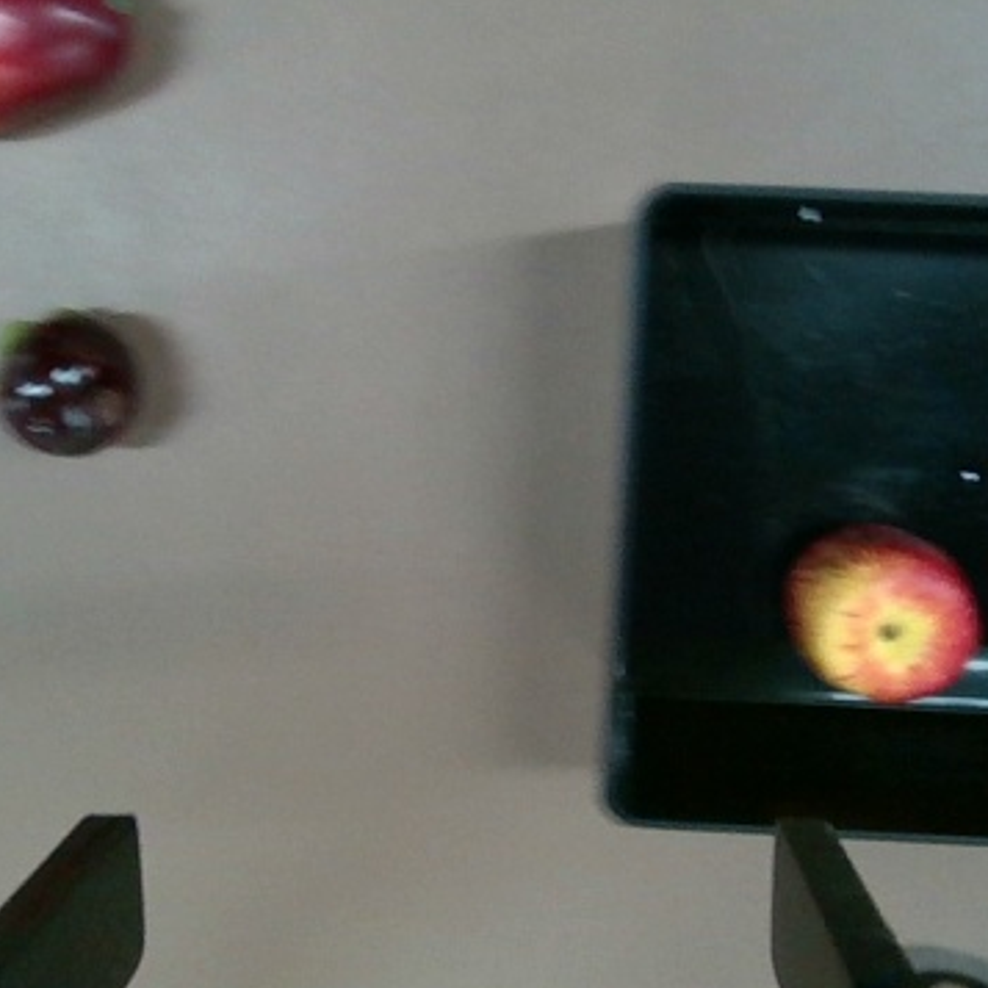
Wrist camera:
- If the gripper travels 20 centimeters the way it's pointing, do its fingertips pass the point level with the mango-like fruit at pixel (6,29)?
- No
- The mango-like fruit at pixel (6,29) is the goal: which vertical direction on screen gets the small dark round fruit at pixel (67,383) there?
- Up
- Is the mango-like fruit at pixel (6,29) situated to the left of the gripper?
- Yes
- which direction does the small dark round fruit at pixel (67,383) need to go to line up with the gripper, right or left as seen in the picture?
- Right
